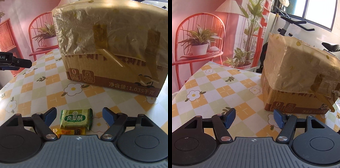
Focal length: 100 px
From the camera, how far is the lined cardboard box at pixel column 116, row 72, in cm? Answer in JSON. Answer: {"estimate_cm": 22.3}
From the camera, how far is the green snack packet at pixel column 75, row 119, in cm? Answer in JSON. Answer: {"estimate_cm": 18.8}
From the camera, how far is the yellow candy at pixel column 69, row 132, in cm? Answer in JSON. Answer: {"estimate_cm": 17.2}
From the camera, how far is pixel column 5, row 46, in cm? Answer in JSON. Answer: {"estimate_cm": 62.4}
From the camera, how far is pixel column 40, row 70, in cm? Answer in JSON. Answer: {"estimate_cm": 41.1}
